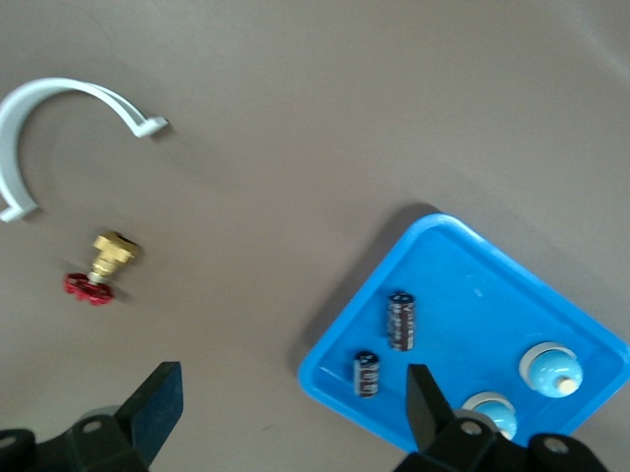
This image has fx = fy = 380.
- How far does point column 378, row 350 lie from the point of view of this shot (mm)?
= 463
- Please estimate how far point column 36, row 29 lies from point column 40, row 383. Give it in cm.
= 40.4
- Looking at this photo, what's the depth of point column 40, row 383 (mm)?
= 473
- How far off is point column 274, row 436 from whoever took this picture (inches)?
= 19.7
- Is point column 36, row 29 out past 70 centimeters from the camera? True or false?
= false
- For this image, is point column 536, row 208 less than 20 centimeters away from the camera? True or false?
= false
